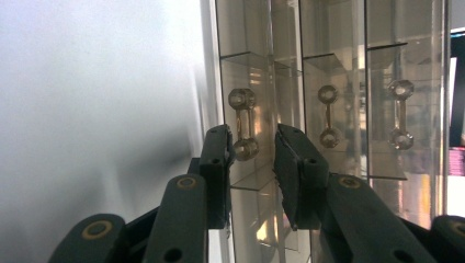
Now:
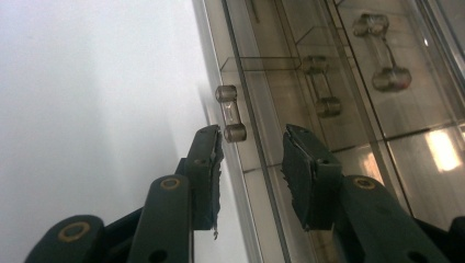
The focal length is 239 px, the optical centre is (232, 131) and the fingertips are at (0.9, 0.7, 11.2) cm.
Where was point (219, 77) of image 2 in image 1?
[215, 65]
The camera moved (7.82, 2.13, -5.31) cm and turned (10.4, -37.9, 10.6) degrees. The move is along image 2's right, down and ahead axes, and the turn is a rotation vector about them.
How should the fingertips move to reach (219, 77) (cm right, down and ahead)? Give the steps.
In image 1: (215, 65)
Lens distortion: small
With the camera's turn undone = (215, 65) rotated by (-10.4, 37.9, -10.6) degrees = (378, 92)
Parallax in x = 378 - 219 = 159 px
Pixels from centre = 378 - 232 = 146 px
Depth = (focal length * move right - pixels from centre * move ahead) / parallax = (239 * 7.82 - 146 * (-5.31)) / 159 = (1868.98 - (-775.26)) / 159 = 2644.24 / 159 = 16.6 cm
Right of the camera = (x - centre x) * depth / focal length = (219 - 232) * 16.6 / 239 = -0.9 cm
Down from the camera = (y - centre y) * depth / focal length = (77 - 131) * 16.6 / 239 = -3.8 cm
From the fingertips = (right, down, depth) - fingertips = (-0.9, -3.8, 16.6) - (0.9, 0.7, 11.2) = (-1.8, -4.5, 5.4) cm
Between the fingers? no
